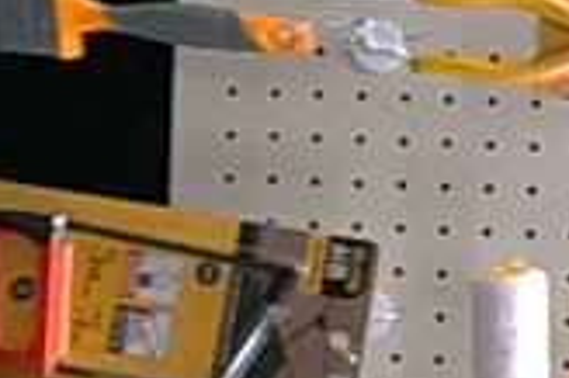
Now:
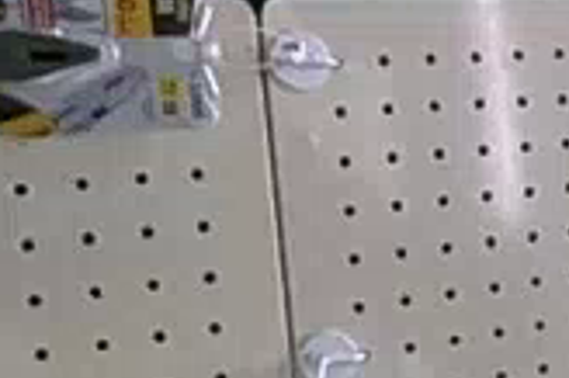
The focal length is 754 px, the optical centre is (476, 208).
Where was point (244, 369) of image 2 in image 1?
out of view
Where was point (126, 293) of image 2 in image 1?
out of view
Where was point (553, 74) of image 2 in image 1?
out of view
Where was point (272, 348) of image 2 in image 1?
out of view
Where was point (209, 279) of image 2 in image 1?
out of view
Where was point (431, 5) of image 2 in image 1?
out of view
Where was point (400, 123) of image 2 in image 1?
out of view
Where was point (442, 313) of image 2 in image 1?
out of view
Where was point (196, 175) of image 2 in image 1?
out of view
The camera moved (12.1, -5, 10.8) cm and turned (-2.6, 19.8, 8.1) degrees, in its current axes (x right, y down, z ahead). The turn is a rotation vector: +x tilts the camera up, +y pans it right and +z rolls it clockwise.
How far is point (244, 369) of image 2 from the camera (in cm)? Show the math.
Same point in image 1: out of view, so can't triangulate
Depth by eye ≈ 42.7 cm
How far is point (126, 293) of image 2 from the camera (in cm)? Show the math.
Same point in image 1: out of view, so can't triangulate
Depth by eye ≈ 40.4 cm
